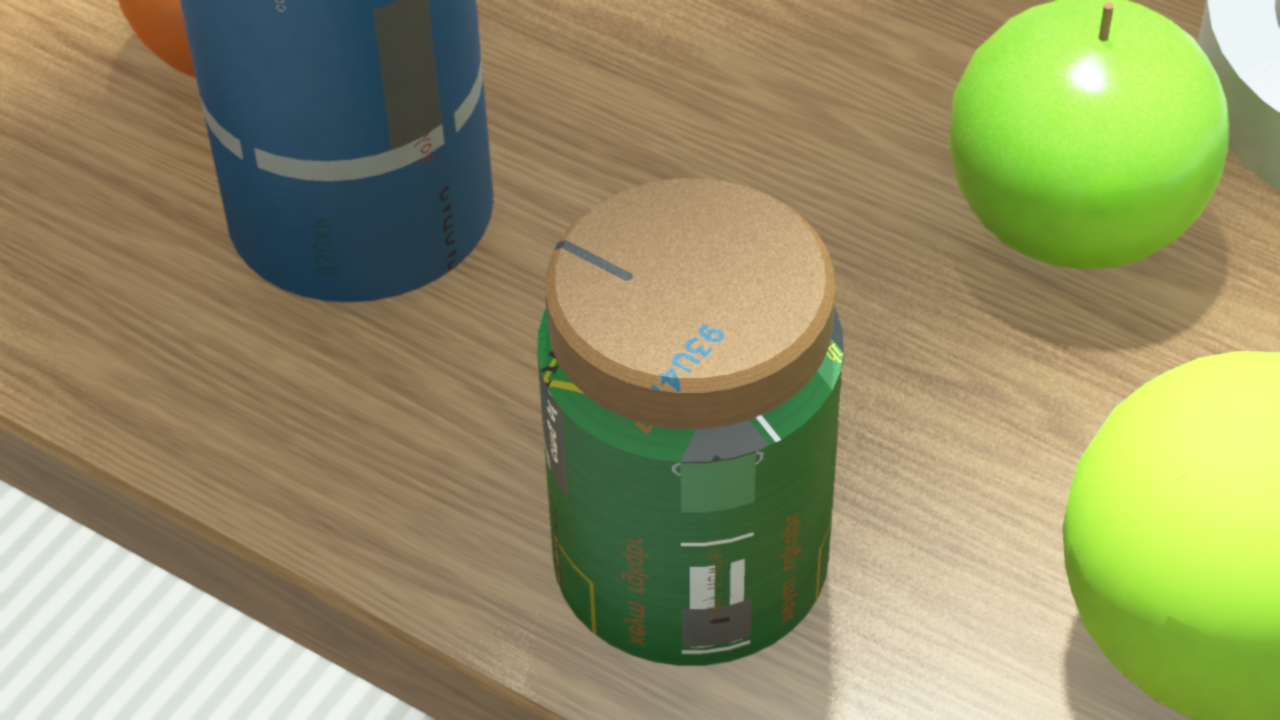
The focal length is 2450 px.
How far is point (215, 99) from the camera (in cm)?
56.6
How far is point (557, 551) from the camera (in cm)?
53.4
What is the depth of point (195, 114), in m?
0.654
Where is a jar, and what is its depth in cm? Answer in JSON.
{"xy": [690, 419], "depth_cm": 47.0}
